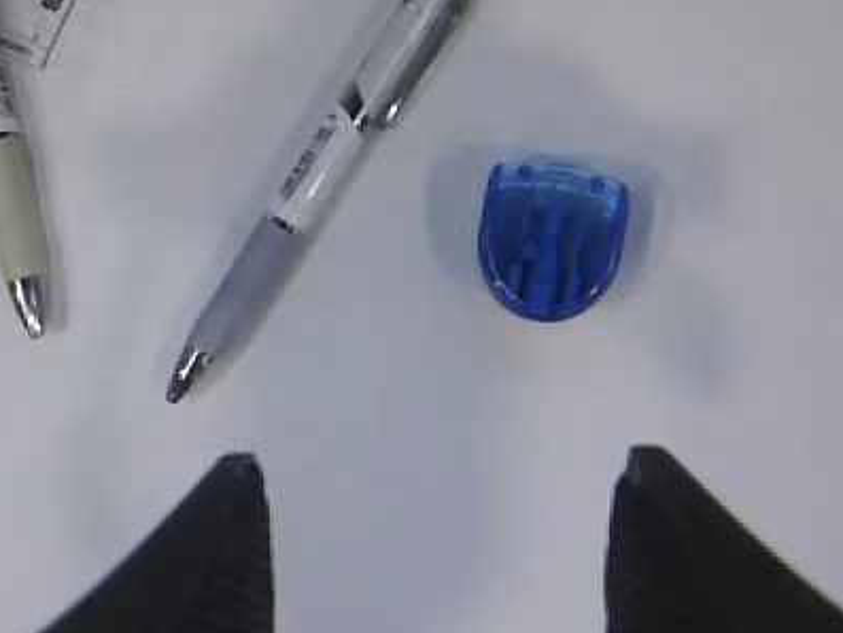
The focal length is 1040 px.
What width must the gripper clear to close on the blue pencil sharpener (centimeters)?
~3.6 cm
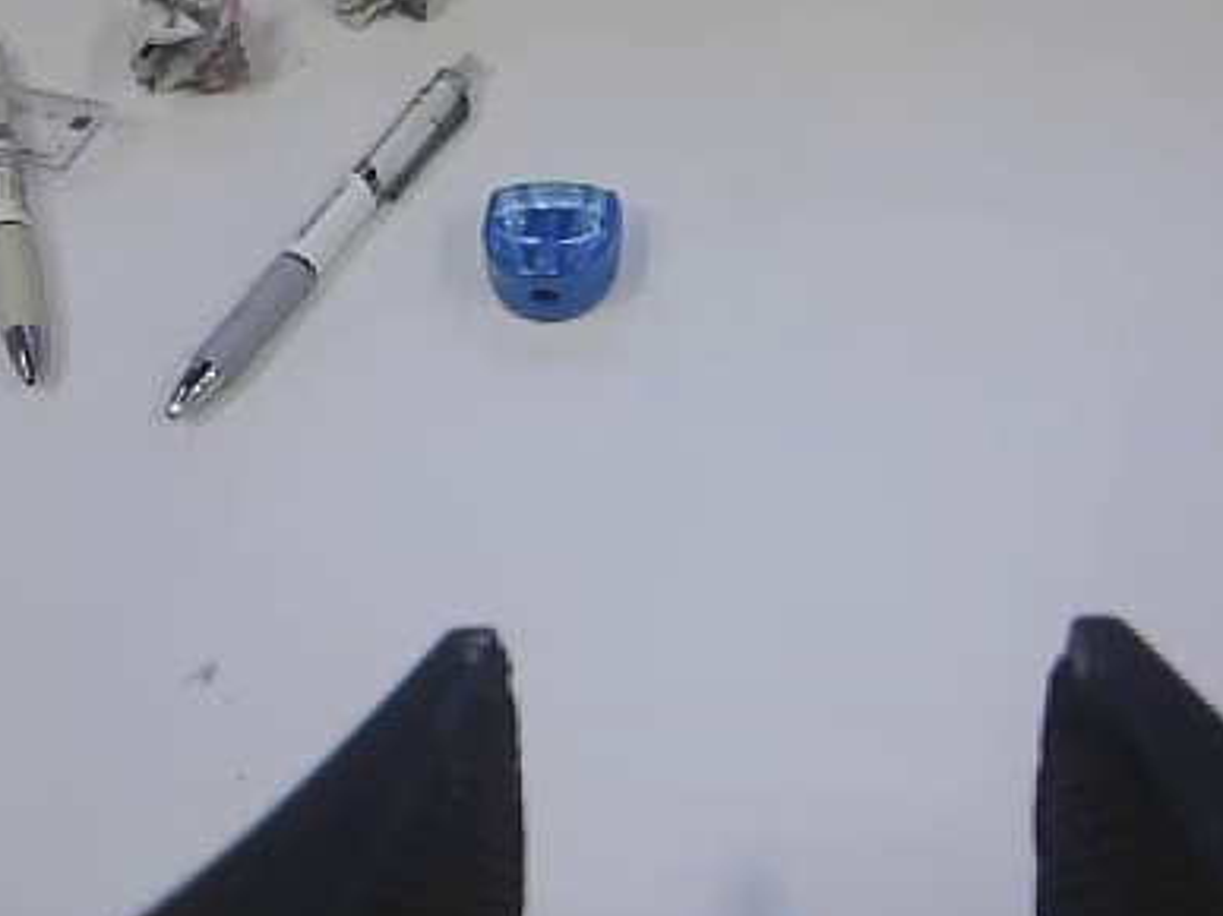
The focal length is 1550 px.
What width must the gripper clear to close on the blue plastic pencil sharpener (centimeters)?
~3.6 cm
